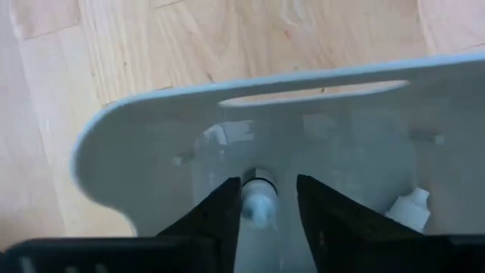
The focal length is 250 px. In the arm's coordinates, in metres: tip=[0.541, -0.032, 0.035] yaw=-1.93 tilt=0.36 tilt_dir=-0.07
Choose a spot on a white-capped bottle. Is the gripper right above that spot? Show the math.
White-capped bottle: pixel (258, 204)
Going straight down, the gripper lands at: (267, 178)
Offset right in the image ~ -0.004 m
Offset up in the image ~ -0.008 m
Image right, in the arm's axes = (cos(yaw), sin(yaw)) = (cos(-1.93), sin(-1.93)) = (-0.352, -0.936)
Image up, in the arm's axes = (-sin(yaw), cos(yaw)) = (0.936, -0.352)
Move = offset right * image right + offset up * image up = -0.004 * (-0.352, -0.936) + (-0.008) * (0.936, -0.352) = (-0.006, 0.007) m
Target = tip + move = (0.541, -0.032) + (-0.006, 0.007) = (0.535, -0.025) m
Length of the move = sqrt((-0.006)**2 + 0.007**2) = 0.009 m
Lined up (within 0.02 m)? 0.009 < 0.02, so yes
